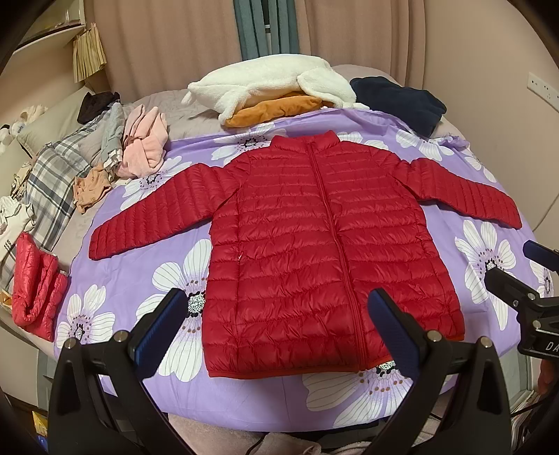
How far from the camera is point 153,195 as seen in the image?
456mm

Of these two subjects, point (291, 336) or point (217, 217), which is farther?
point (217, 217)

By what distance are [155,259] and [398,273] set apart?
442 millimetres

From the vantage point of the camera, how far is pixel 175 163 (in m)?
0.62

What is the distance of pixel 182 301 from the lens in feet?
0.33

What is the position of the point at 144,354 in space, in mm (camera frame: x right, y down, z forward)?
(-53, 49, 60)

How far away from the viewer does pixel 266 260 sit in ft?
1.08

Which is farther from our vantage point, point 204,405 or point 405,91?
point 405,91

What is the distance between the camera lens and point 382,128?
0.57 m

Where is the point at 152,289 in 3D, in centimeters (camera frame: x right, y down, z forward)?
(-23.3, 11.2, 33.2)

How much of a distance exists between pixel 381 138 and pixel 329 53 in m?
0.91

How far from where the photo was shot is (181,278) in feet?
1.13

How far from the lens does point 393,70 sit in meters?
1.04

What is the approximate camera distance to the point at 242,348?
24.1cm

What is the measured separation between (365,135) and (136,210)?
68.8cm

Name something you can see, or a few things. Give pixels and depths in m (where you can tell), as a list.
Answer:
- purple flower-print sheet (140, 280): 0.347 m
- white fleece (266, 84): 0.544 m
- navy garment (398, 102): 0.524 m
- red quilted puffer jacket (314, 245): 0.320 m
- orange garment (276, 109): 0.572 m
- folded red jacket (35, 287)

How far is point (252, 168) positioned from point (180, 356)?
41.3cm

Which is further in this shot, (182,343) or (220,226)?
(220,226)
